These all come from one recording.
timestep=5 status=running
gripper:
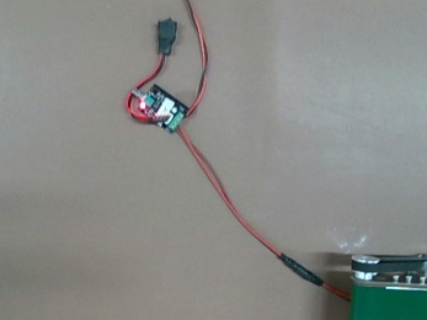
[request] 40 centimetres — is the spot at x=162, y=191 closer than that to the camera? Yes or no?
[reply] no
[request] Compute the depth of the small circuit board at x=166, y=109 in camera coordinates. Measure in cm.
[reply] 53.6 centimetres
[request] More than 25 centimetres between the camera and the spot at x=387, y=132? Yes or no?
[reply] yes
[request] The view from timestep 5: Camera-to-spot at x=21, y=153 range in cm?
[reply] 53.6 centimetres
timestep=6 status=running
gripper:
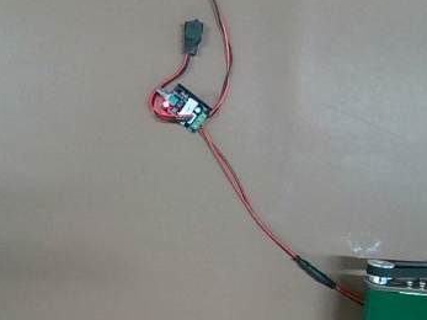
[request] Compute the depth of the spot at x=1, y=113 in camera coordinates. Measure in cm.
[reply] 53.9 centimetres
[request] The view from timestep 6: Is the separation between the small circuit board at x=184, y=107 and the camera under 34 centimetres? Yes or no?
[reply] no
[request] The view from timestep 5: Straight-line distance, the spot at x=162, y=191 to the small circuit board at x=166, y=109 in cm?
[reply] 9.5 centimetres
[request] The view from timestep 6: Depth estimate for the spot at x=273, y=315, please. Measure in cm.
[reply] 57.5 centimetres
